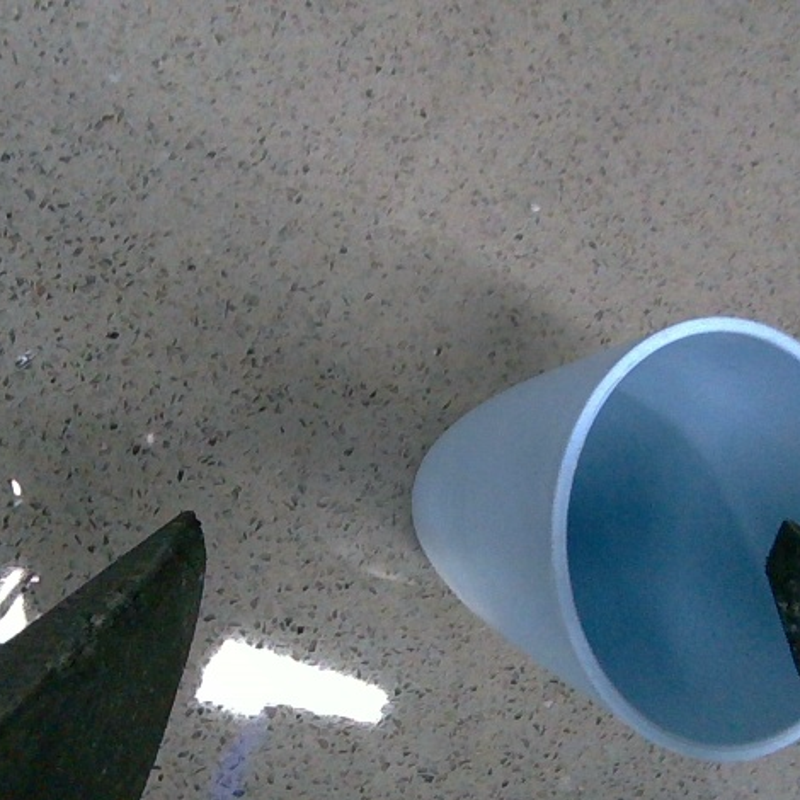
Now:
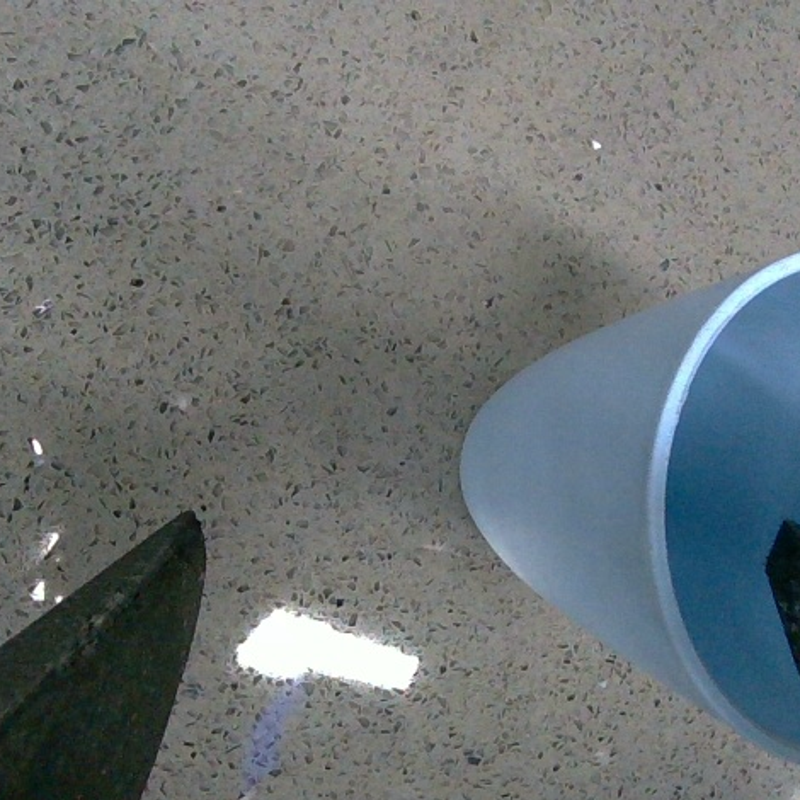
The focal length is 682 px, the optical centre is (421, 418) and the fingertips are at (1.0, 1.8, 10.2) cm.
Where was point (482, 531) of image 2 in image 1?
[432, 562]
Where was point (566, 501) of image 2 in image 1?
[494, 536]
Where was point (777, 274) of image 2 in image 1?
[663, 340]
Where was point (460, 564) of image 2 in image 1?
[412, 592]
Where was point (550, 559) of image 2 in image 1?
[485, 586]
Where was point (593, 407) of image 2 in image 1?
[514, 454]
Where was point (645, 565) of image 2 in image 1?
[552, 592]
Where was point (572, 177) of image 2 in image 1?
[513, 237]
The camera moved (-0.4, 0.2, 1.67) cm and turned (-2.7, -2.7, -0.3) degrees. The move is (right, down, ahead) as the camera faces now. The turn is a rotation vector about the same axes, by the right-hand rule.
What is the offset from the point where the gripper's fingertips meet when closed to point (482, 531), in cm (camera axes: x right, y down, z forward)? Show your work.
Same point in image 1: (432, 562)
Lens distortion: small
Corrected for the turn = (432, 562) rotated by (2.7, 2.7, 0.3) degrees = (463, 529)
Parallax in x = 463 − 482 = -19 px
Pixels from centre = 463 − 421 = 42 px
Depth = (focal length × move right − pixels from centre × move ahead) ÷ parallax = (682 × (-0.4) − 42 × 1.67) ÷ (-19) = (-272.8 − 70.14) ÷ (-19) = -342.94 ÷ (-19) = 18.0 cm
Right of the camera = (x − centre x) × depth ÷ focal length = (482 − 421) × 18.0 ÷ 682 = 1.6 cm
Down from the camera = (y − centre y) × depth ÷ focal length = (531 − 418) × 18.0 ÷ 682 = 3.0 cm
Offset = (right, down, depth) − fingertips = (1.6, 3.0, 18.0) − (1.0, 1.8, 10.2) = (0.6, 1.2, 7.8) cm
Would closing now pinch that exact spot? no
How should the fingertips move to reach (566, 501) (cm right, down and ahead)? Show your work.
Same point in image 1: (494, 536)
Lens distortion: small
Corrected for the turn = (494, 536) rotated by (2.7, 2.7, 0.3) degrees = (526, 504)
Parallax in x = 526 − 566 = -40 px
Pixels from centre = 526 − 421 = 105 px
Depth = (focal length × move right − pixels from centre × move ahead) ÷ parallax = (682 × (-0.4) − 105 × 1.67) ÷ (-40) = (-272.8 − 175.35) ÷ (-40) = -448.15 ÷ (-40) = 11.2 cm
Right of the camera = (x − centre x) × depth ÷ focal length = (566 − 421) × 11.2 ÷ 682 = 2.4 cm
Down from the camera = (y − centre y) × depth ÷ focal length = (501 − 418) × 11.2 ÷ 682 = 1.4 cm
Offset = (right, down, depth) − fingertips = (2.4, 1.4, 11.2) − (1.0, 1.8, 10.2) = (1.4, -0.4, 1.0) cm
Would closing now pinch that exact spot? maybe
